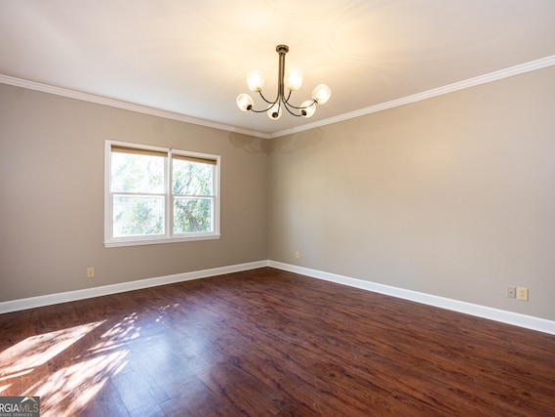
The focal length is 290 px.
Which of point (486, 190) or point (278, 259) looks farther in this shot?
point (278, 259)

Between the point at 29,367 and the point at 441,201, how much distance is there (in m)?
4.32

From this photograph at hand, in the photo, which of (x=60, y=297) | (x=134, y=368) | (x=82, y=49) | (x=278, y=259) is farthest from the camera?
(x=278, y=259)

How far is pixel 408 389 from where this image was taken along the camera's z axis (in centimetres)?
198

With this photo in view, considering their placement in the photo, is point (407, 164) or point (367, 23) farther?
point (407, 164)

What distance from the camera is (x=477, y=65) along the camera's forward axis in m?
2.93

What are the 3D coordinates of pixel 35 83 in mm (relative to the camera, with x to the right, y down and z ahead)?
(-2843, -1471, 3589)

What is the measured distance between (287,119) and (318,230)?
1.96 metres

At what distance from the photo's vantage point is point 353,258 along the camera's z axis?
4.52 meters

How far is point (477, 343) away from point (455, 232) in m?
1.29

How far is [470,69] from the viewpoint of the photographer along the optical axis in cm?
302

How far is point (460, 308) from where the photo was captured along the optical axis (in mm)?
3374

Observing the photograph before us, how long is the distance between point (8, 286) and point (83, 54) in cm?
274

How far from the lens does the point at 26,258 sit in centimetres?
360

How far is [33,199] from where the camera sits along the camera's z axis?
365cm

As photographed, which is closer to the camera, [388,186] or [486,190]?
[486,190]

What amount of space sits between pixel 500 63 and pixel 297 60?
2.06 metres

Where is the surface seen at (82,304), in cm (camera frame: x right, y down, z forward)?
(-242, 119, 377)

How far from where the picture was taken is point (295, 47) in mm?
2672

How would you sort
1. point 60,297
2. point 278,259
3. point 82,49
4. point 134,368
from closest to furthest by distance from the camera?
1. point 134,368
2. point 82,49
3. point 60,297
4. point 278,259

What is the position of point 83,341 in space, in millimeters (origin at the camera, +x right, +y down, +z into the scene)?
(-1772, 1216, 2770)

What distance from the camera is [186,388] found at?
80.3 inches

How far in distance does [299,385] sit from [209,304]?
198cm
